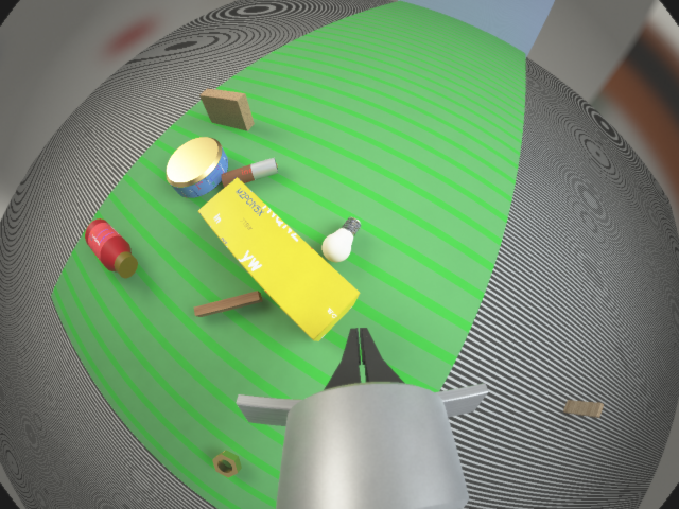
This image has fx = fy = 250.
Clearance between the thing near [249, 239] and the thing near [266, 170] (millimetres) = 41
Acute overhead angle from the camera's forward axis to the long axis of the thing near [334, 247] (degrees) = 29
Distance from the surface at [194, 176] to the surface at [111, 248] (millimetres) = 139
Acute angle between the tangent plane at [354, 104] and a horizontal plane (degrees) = 0
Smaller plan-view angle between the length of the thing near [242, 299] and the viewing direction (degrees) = 69
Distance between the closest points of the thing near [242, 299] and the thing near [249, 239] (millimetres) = 8
